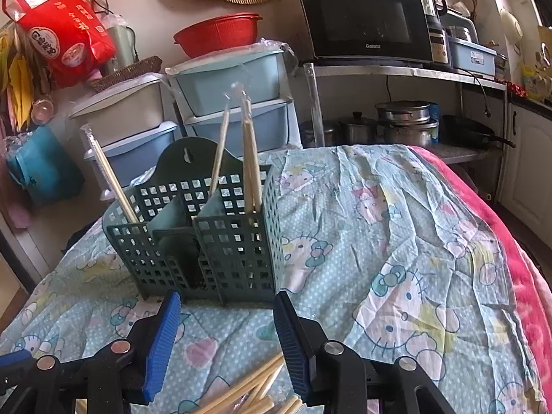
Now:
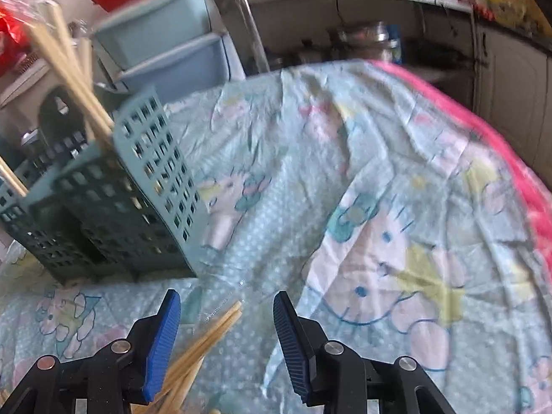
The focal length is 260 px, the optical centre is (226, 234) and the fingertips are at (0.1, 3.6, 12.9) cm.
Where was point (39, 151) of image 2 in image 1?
[151, 183]
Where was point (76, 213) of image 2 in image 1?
[202, 248]
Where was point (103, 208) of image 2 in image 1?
[227, 248]
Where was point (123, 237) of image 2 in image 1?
[231, 272]
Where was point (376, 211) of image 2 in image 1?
[404, 278]
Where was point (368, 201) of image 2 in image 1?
[399, 271]
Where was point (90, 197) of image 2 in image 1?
[220, 239]
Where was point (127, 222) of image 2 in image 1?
[240, 262]
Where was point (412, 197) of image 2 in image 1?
[428, 271]
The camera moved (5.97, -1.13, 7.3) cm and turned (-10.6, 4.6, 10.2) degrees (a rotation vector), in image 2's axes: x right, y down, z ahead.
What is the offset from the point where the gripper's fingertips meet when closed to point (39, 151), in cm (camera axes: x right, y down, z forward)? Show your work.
In image 1: (151, 183)
Lens distortion: too large to triangulate
Depth by eye ≈ 19.7 cm
Right of the camera ≈ -18.4 cm
Down from the camera ≈ -8.1 cm
Offset = (right, down, depth) - fingertips = (-18.4, -8.1, 19.7) - (0.1, 3.6, 12.9) = (-18.5, -11.7, 6.8) cm
Would the fingertips close on that exact spot? no
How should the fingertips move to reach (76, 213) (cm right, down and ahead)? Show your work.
In image 1: (202, 248)
Lens distortion: too large to triangulate
Depth by eye ≈ 15.2 cm
Right of the camera ≈ -10.0 cm
Down from the camera ≈ -1.4 cm
Offset = (right, down, depth) - fingertips = (-10.0, -1.4, 15.2) - (0.1, 3.6, 12.9) = (-10.1, -5.0, 2.3) cm
Would the fingertips close on that exact spot? no
